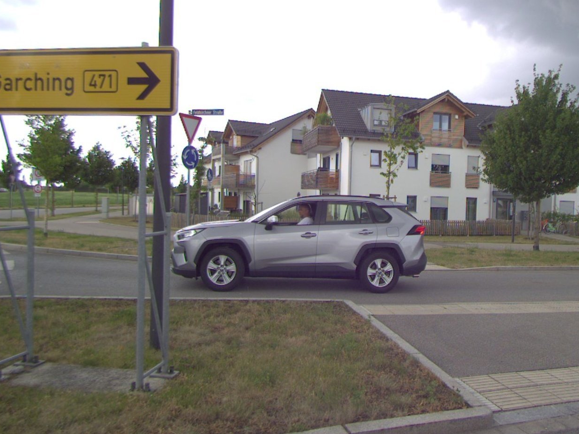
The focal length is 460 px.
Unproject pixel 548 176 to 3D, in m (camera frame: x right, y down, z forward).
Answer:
(9.79, -1.47, 16.38)

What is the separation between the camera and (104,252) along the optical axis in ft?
38.7

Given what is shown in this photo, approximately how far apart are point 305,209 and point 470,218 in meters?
22.5

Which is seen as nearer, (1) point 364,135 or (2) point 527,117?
(2) point 527,117

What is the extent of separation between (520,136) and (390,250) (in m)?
11.2

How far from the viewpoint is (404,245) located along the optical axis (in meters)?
7.99

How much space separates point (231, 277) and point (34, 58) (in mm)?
4789

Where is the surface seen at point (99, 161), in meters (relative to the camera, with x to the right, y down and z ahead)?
(-17.96, -5.15, 46.32)

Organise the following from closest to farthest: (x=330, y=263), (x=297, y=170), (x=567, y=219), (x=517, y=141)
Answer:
(x=330, y=263) → (x=517, y=141) → (x=567, y=219) → (x=297, y=170)

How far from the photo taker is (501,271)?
34.1ft

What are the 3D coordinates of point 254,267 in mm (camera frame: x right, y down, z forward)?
(-553, 818, 7797)

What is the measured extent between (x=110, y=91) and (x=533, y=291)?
7.67 meters

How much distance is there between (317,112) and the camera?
32.3 m

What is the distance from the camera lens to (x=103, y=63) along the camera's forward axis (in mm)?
3365

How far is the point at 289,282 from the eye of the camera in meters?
8.38

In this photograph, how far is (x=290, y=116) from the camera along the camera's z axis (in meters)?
42.6

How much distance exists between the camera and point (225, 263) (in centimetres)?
777

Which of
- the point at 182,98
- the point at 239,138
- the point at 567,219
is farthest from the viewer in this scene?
the point at 239,138

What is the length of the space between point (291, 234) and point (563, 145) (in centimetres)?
1282

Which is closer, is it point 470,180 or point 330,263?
point 330,263

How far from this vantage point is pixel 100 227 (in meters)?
21.6

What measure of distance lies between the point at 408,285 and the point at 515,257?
613cm
